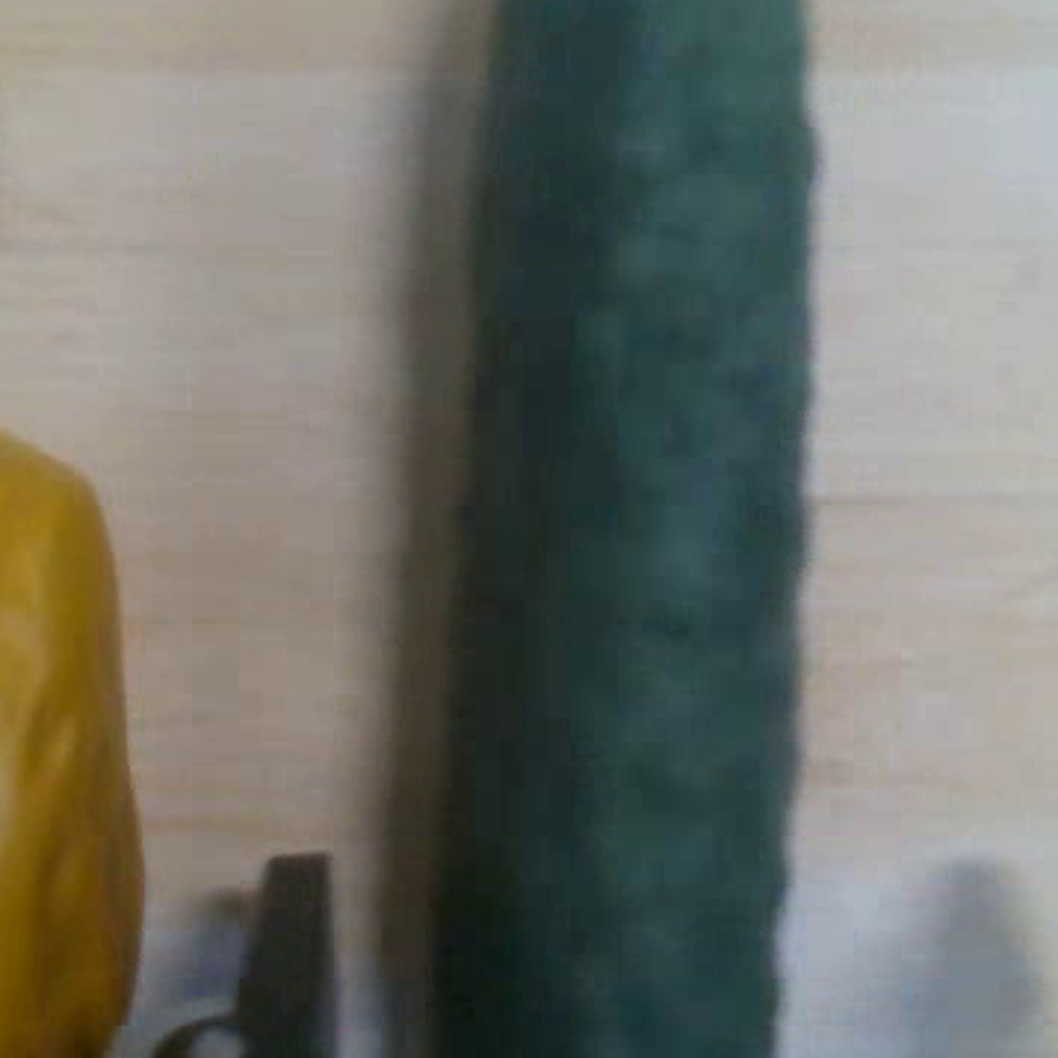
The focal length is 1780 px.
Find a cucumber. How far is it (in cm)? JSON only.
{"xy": [633, 527], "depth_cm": 18.2}
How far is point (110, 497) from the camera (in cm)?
21.3
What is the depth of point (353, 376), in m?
0.22
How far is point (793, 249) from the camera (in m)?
0.20
